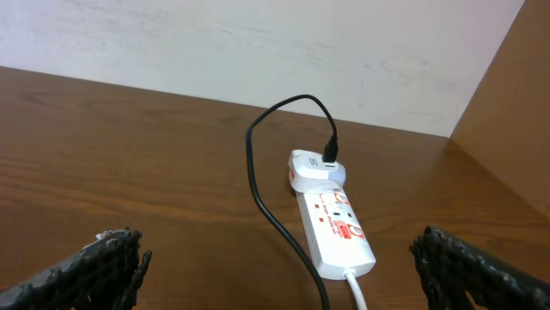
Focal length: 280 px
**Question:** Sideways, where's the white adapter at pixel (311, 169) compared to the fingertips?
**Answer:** Right by 4.7 cm

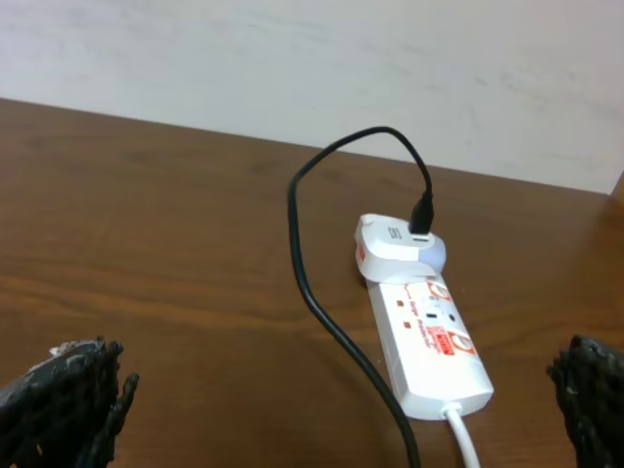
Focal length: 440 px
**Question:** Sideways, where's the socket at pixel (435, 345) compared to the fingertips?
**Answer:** Right by 6.9 cm

